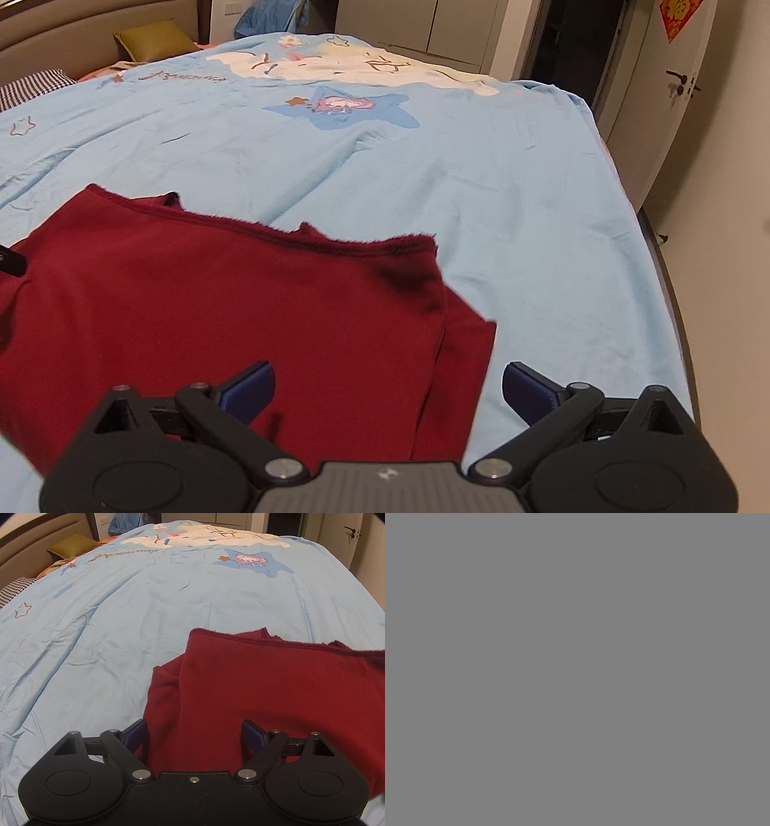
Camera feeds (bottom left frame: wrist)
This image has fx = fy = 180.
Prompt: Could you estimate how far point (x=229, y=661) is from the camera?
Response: Approximately 22.9 centimetres.

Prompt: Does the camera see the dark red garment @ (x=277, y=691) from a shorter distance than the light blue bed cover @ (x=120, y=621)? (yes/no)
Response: Yes.

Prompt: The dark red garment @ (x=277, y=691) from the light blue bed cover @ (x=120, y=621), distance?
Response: Approximately 29.7 centimetres.

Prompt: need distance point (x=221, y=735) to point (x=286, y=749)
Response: Approximately 8.9 centimetres.

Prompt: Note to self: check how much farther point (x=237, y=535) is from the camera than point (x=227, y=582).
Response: Approximately 41.7 centimetres.

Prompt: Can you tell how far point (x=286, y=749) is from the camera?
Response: Approximately 8.5 centimetres.

